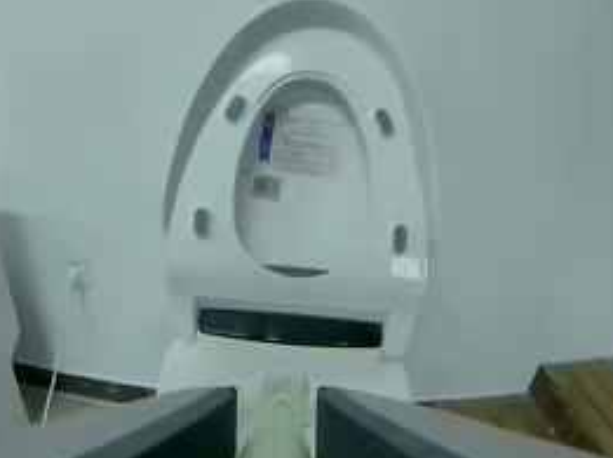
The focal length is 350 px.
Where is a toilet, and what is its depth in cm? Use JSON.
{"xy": [301, 182], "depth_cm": 58.0}
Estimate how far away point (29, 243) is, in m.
0.726
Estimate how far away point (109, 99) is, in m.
0.618
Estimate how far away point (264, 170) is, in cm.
57.9
